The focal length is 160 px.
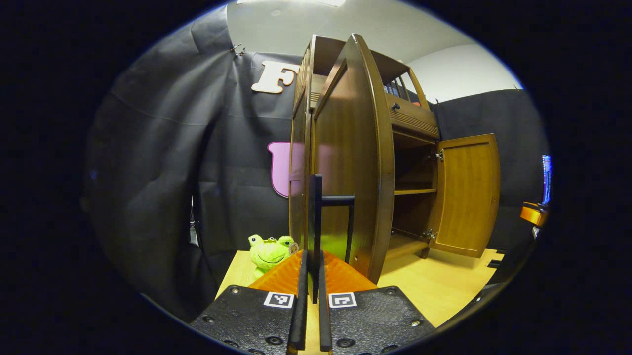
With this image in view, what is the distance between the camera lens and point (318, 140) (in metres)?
0.324

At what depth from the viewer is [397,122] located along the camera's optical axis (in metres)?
0.422

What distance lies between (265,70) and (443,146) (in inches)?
40.47

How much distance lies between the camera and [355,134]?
167mm

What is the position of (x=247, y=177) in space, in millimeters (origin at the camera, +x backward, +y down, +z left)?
(-670, -12, 308)

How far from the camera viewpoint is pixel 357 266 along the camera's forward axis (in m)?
0.136

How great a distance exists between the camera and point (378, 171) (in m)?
0.128

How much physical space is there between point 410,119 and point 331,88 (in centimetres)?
36.5

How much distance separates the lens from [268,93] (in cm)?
69.9

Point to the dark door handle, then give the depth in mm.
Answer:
(316,217), 118 mm

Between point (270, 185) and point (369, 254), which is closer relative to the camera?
point (369, 254)

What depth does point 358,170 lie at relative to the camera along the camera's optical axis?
0.524 feet

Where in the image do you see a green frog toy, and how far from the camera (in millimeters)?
(269, 251), 380 millimeters

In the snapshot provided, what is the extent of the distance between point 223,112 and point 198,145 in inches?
9.28

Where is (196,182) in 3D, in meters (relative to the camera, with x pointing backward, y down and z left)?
(-0.506, 0.012, 0.481)

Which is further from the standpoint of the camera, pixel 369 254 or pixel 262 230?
pixel 262 230

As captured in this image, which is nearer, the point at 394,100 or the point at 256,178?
the point at 394,100

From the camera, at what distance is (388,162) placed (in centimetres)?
13.0

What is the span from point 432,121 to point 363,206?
2.078ft
